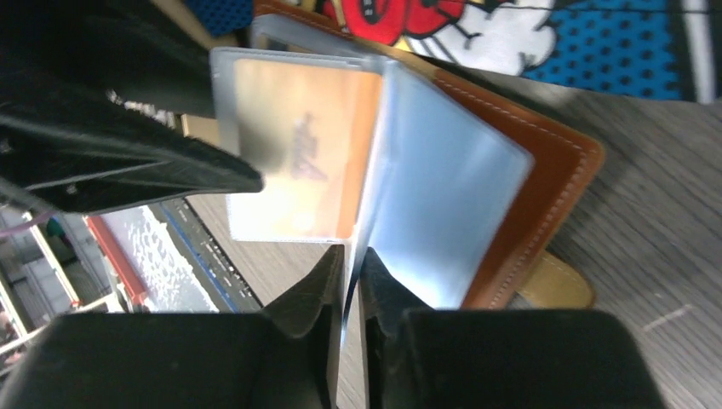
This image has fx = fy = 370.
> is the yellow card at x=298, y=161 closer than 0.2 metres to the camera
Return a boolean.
True
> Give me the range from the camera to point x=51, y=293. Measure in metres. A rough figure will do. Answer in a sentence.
It's 3.17 metres away.
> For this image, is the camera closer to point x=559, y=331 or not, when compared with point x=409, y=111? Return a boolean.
True
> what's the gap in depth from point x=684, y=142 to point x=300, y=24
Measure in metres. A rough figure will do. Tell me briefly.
Looks like 0.06 metres.
